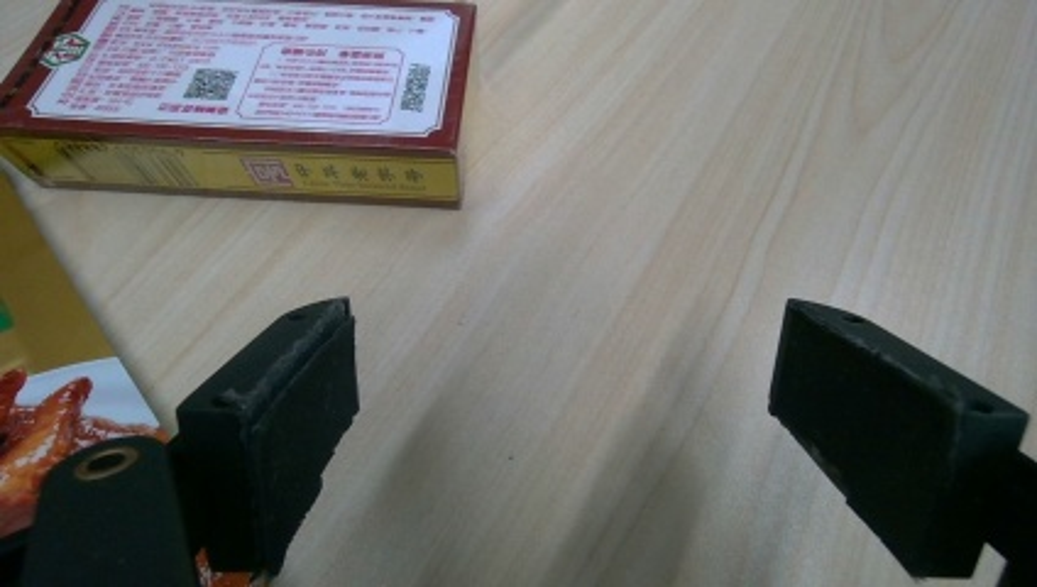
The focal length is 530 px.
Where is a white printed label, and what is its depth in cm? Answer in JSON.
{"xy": [306, 67], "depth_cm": 14.1}
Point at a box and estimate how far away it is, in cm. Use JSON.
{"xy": [182, 96], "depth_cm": 13.6}
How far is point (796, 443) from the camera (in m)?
0.123
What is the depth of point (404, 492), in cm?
11.7
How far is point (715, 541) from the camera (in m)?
0.114
